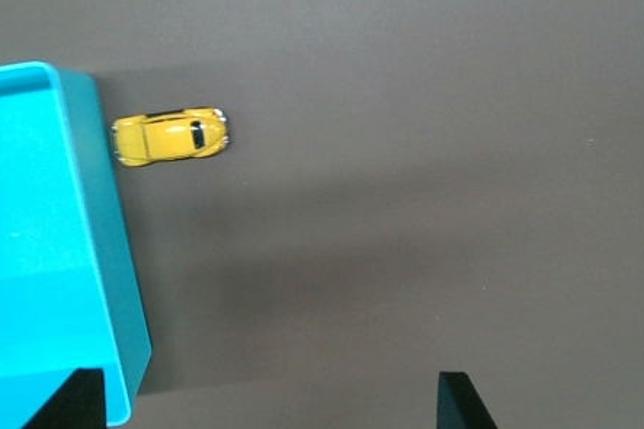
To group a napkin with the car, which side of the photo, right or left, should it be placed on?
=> Left
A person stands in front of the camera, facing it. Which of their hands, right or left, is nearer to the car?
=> Right
